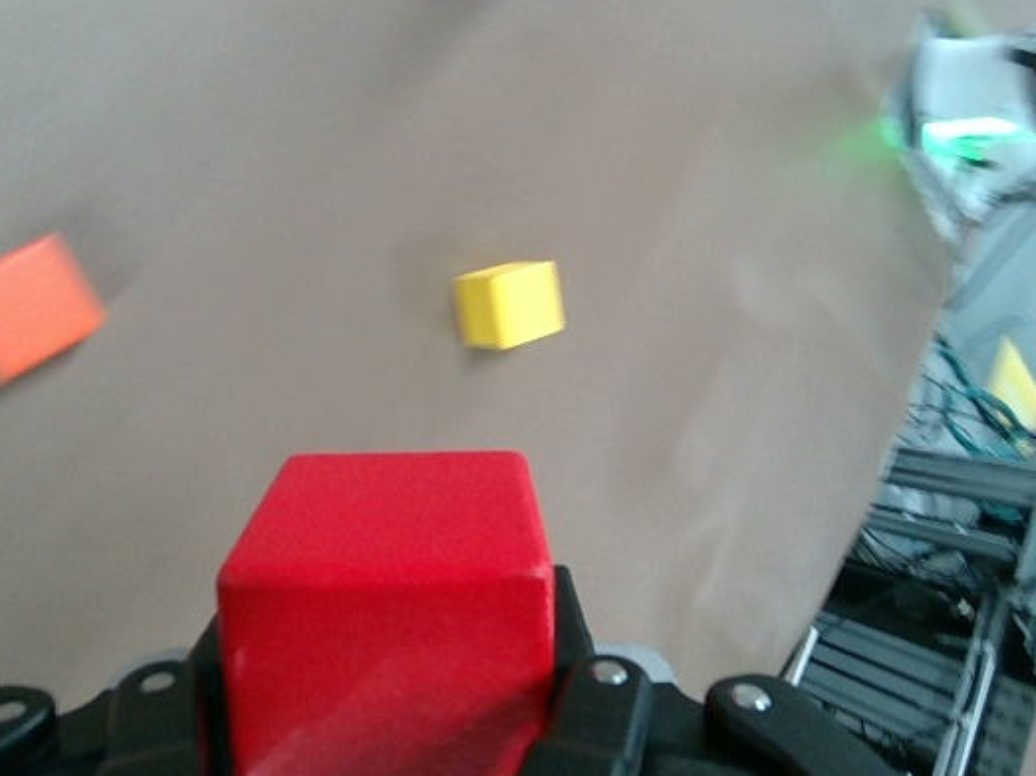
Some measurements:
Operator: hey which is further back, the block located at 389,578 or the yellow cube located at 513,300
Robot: the yellow cube
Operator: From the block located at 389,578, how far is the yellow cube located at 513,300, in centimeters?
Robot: roughly 42.4cm
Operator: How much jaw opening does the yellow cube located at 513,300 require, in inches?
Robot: roughly 2.9in
